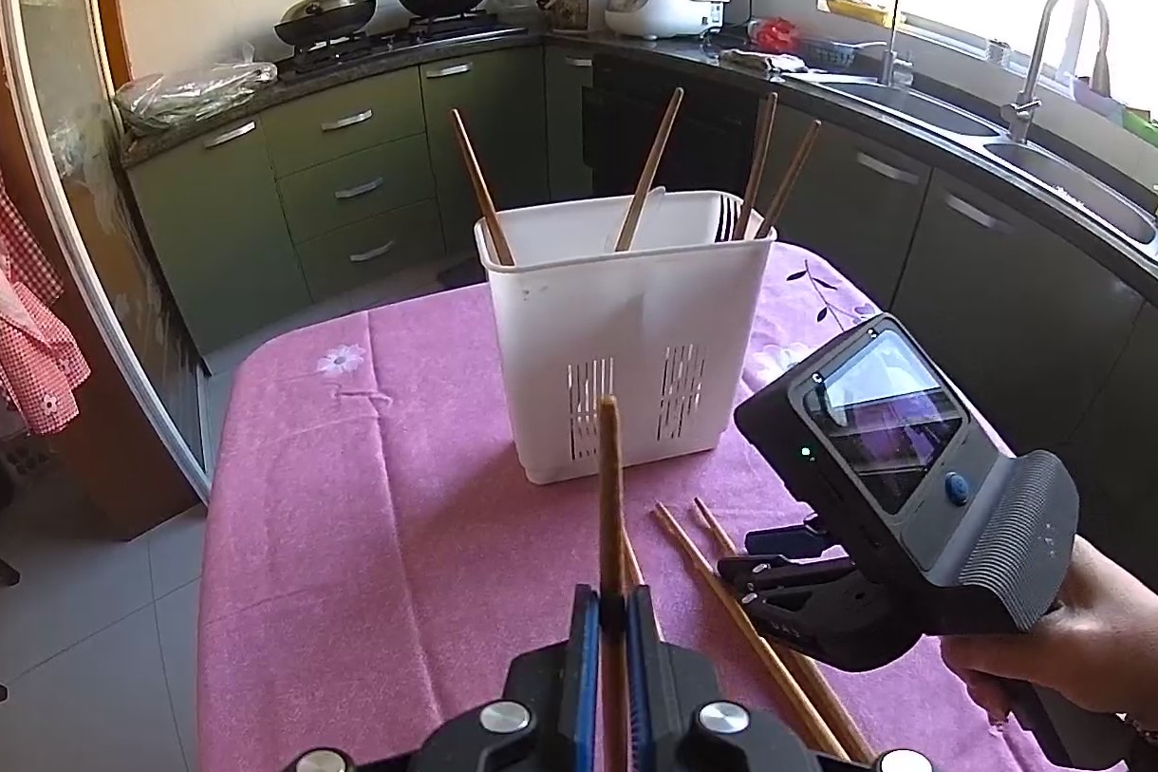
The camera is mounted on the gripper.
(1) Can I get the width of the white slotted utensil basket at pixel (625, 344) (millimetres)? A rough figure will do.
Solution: about 136 millimetres
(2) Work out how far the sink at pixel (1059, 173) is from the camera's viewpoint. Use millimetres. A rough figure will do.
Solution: about 827 millimetres
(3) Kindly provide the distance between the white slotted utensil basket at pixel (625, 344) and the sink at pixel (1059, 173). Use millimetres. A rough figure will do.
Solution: about 1200 millimetres
